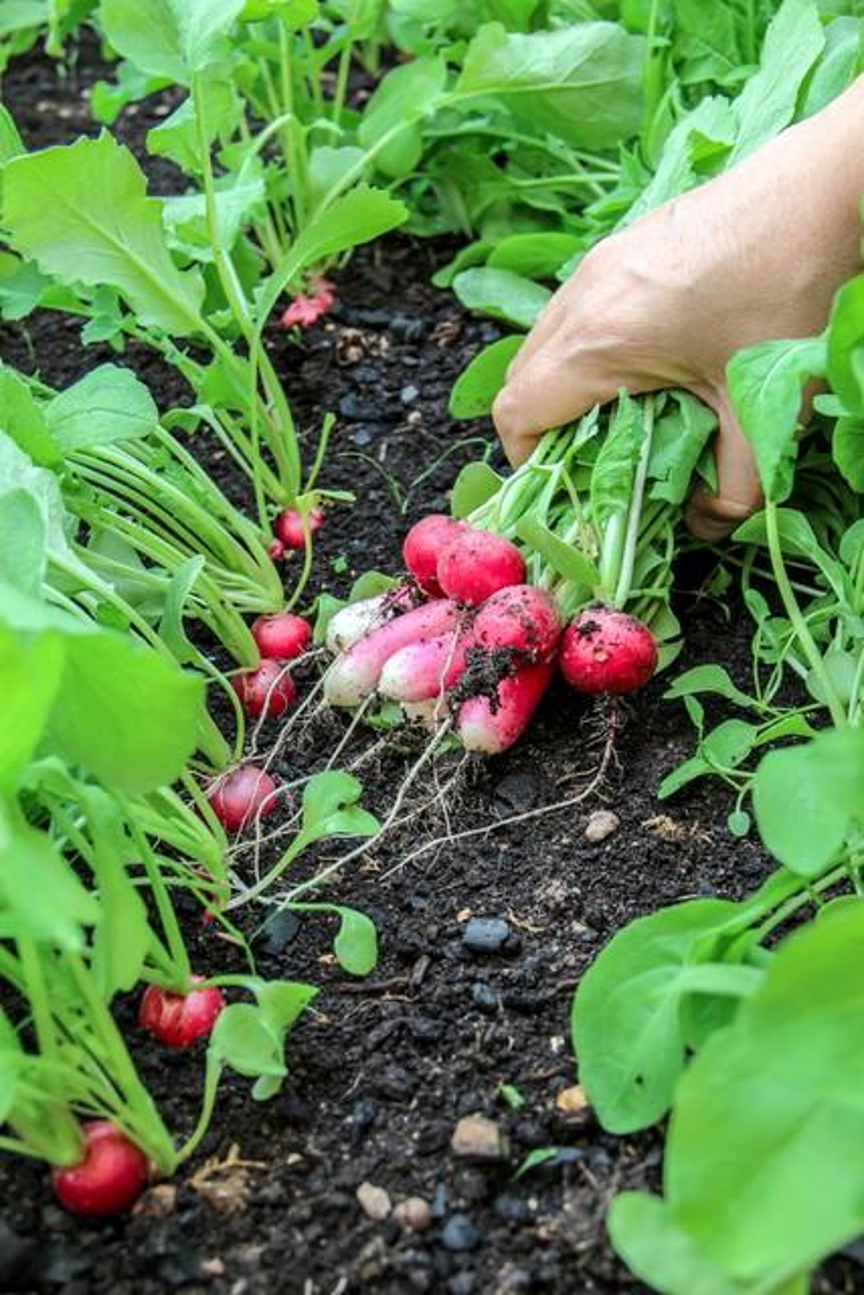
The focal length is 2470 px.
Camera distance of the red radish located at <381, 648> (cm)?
81.8 centimeters

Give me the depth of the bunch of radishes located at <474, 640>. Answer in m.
0.800 meters

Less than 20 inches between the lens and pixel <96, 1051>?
nope

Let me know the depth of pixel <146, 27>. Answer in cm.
85.3 centimeters

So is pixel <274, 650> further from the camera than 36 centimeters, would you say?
yep

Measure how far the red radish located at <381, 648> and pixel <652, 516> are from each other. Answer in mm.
102 millimeters

